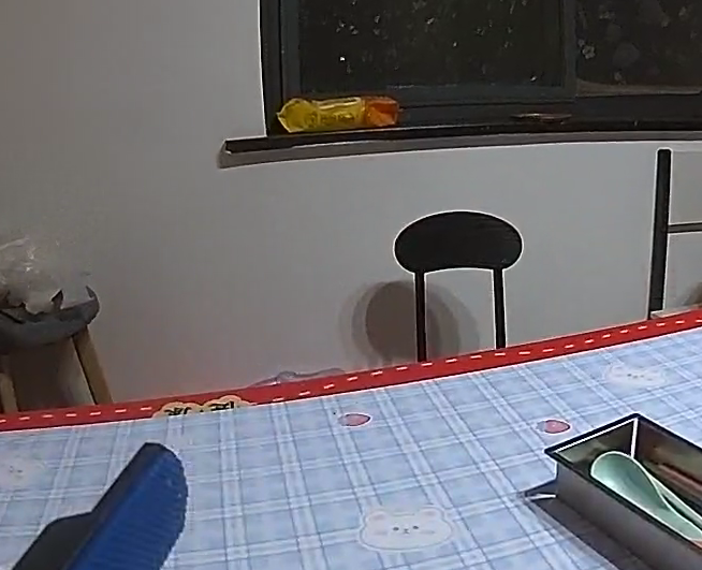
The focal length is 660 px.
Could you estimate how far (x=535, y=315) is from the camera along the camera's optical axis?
1.556 meters

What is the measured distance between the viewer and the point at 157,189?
130.1cm

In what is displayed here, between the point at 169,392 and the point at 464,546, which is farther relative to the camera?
the point at 169,392

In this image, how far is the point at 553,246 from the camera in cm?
151.5

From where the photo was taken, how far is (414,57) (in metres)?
1.450

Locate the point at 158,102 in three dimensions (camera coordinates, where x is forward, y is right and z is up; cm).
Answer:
(126.1, -39.6, 36.0)

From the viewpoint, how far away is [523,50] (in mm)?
1503

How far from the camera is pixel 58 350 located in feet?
4.045

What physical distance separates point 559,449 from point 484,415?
0.475 feet

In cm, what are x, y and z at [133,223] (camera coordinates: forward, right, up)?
(130.7, -45.0, 12.2)

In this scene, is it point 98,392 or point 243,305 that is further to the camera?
point 243,305

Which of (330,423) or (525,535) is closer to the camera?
(525,535)

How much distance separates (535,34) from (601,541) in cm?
137.7

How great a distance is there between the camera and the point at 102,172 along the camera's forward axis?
49.88 inches

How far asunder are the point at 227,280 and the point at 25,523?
3.082ft

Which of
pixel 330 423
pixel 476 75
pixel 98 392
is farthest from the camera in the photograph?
pixel 476 75

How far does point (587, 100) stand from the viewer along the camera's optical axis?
5.126 feet

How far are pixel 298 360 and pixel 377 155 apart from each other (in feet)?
1.566

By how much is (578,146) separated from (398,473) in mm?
1174

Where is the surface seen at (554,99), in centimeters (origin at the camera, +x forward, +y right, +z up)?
(153.4, 49.5, 46.1)

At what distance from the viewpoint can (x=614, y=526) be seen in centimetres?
39.7

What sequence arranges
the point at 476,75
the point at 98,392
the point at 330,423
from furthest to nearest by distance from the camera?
the point at 476,75, the point at 98,392, the point at 330,423

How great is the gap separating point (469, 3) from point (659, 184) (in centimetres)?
66.1
